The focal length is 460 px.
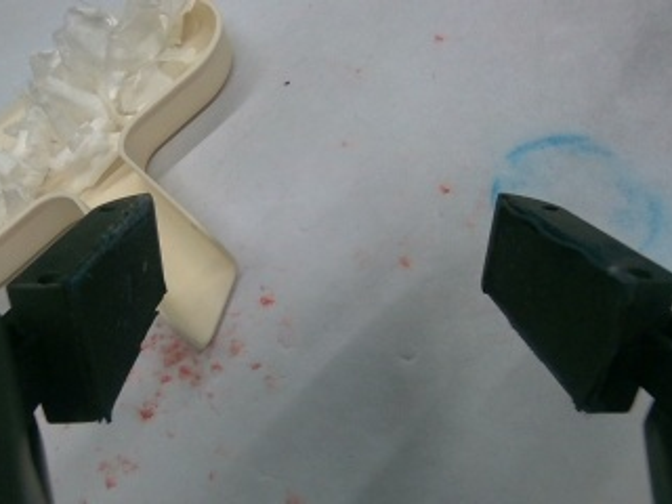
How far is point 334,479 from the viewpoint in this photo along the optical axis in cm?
12.1

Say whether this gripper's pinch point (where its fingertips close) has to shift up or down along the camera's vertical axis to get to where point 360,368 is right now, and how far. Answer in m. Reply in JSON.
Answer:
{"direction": "down", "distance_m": 0.038}

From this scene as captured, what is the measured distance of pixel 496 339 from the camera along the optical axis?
0.130 metres

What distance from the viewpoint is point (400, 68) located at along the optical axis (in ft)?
0.601

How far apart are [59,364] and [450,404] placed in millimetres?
96

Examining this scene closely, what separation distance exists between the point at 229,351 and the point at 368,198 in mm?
69

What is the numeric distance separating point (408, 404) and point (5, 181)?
167 mm

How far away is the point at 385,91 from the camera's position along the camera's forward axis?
0.179 metres

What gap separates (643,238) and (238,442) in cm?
13.0

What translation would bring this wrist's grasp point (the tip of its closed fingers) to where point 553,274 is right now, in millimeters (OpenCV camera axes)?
(43, 9, -23)

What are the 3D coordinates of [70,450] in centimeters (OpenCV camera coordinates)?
(-8.4, 6.3, 13.7)

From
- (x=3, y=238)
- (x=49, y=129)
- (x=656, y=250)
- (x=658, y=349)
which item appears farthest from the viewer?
(x=49, y=129)

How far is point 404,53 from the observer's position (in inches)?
7.34

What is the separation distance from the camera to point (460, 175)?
0.156m

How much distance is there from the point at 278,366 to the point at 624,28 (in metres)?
0.170

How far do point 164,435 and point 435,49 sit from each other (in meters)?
0.171

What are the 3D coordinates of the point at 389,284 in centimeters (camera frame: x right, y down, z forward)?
(1.6, 1.0, 14.3)

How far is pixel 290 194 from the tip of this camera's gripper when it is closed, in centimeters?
6.2

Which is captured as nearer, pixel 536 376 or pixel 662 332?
pixel 662 332

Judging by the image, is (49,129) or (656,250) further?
(49,129)

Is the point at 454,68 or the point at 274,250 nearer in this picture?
the point at 274,250

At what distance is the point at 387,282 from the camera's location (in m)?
0.144

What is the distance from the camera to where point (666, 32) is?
0.546 ft

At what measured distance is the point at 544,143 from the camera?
15.6 centimetres

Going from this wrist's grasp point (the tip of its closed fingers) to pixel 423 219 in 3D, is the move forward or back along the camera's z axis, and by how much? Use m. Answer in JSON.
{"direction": "forward", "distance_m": 0.043}

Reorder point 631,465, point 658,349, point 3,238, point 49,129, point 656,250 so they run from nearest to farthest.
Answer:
point 658,349 < point 631,465 < point 656,250 < point 3,238 < point 49,129

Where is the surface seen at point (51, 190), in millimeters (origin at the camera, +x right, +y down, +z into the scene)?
(-116, -25, 176)
